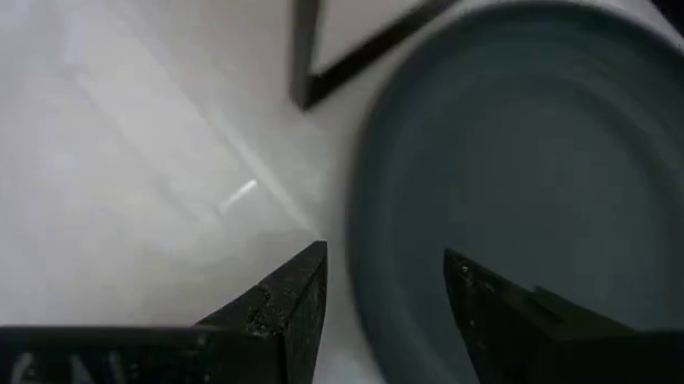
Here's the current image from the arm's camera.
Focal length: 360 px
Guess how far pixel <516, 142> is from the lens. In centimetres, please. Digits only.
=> 17.3
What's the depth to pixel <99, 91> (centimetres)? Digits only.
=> 13.9
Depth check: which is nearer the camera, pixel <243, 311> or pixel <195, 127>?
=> pixel <243, 311>
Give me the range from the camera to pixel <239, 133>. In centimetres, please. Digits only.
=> 14.7
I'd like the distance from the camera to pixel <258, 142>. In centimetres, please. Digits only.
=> 14.8
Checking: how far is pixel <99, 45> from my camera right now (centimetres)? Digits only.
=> 14.2
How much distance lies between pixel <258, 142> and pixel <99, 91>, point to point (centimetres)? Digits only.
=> 6.4
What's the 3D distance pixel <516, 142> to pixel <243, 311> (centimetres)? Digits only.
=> 15.8
